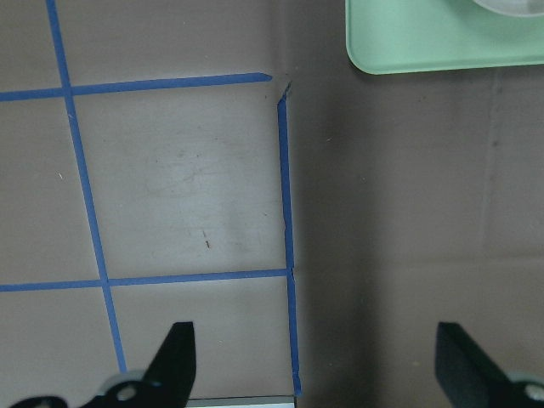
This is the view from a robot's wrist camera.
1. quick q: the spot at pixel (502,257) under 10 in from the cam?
Nope.
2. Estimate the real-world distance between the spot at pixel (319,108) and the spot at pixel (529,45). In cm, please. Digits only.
23.7
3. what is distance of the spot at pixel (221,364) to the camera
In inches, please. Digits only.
21.7
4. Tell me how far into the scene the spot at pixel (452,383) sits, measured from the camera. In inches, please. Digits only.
4.9
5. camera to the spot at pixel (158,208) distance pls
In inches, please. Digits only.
19.2
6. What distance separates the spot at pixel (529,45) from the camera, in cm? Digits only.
43.1
